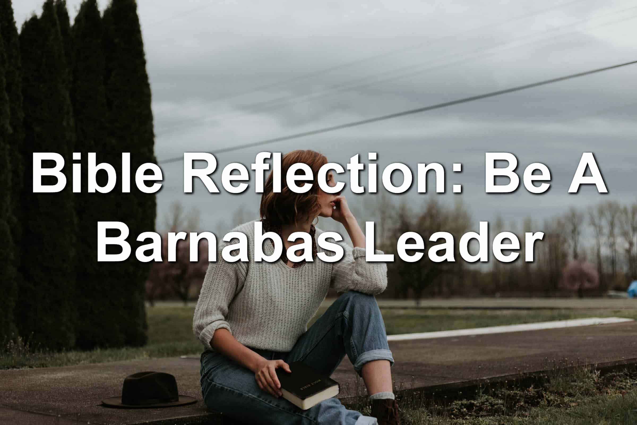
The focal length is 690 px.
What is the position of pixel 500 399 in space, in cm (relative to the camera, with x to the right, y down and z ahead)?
(106, 110, 403)

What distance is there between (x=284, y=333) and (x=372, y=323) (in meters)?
0.40

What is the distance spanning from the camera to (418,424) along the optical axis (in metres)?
3.35

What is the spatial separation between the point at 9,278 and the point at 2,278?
4.7 inches

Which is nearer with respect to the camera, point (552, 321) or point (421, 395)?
point (421, 395)

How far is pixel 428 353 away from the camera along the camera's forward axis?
6.11 metres

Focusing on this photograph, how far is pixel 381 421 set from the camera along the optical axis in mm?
2723

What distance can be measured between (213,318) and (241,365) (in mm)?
231

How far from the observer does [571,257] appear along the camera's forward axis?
180 ft

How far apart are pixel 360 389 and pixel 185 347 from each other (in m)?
4.74

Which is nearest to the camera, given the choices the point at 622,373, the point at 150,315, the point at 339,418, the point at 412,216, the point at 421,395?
the point at 339,418

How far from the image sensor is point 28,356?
6242 mm

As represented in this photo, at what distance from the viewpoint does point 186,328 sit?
57.1 feet

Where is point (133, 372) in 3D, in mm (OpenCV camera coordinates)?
(-1305, 1125, 4855)

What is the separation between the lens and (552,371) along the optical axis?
14.6 ft

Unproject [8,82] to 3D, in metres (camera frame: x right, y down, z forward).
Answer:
(-4.46, -1.87, 9.90)

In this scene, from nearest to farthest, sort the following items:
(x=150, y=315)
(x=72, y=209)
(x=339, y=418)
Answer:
(x=339, y=418)
(x=72, y=209)
(x=150, y=315)

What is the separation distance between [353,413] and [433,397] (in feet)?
4.30

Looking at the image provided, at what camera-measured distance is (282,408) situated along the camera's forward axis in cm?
269

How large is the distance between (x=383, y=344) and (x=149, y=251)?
27.7 feet

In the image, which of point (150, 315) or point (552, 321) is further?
point (150, 315)

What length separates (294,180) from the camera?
2.89 metres
